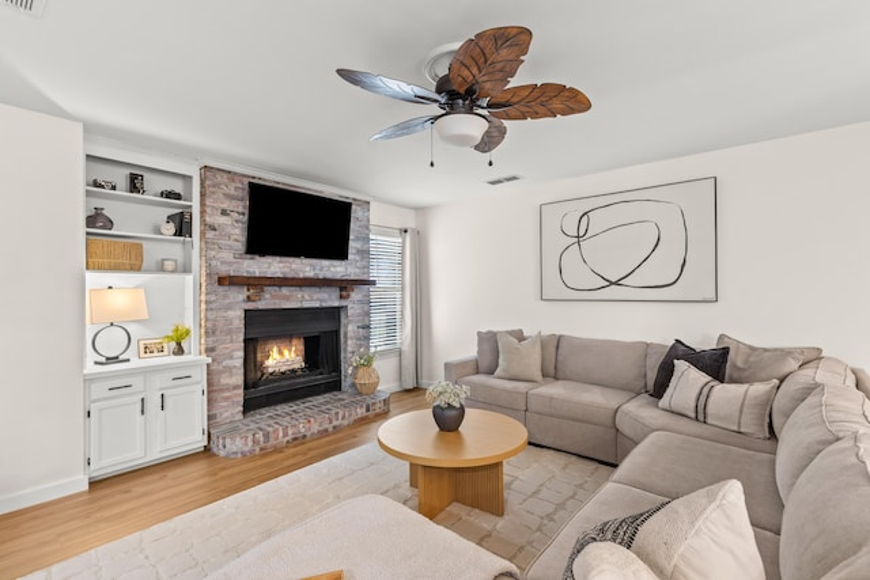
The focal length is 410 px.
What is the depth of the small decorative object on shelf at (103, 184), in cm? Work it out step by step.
Edges: (91, 182), (117, 186)
True size ~ 20.6 cm
Apparent size = sqrt((117 - 91)**2 + (186 - 182)**2) = 26 px
Depth = focal length * true size / apparent size = 410 * 20.6 / 26 = 324.8 cm
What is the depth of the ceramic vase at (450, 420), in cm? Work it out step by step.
Edges: (432, 414), (465, 414)
True size ~ 20.9 cm
Apparent size = 465 - 432 = 33 px
Depth = focal length * true size / apparent size = 410 * 20.9 / 33 = 259.7 cm
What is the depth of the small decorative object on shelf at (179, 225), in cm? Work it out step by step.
Edges: (181, 210), (181, 237)
True size ~ 23.4 cm
Apparent size = 237 - 210 = 27 px
Depth = focal length * true size / apparent size = 410 * 23.4 / 27 = 355.3 cm
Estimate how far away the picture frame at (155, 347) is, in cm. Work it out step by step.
Edges: (137, 349), (168, 346)
True size ~ 26.3 cm
Apparent size = sqrt((168 - 137)**2 + (349 - 346)**2) = 31 px
Depth = focal length * true size / apparent size = 410 * 26.3 / 31 = 347.8 cm
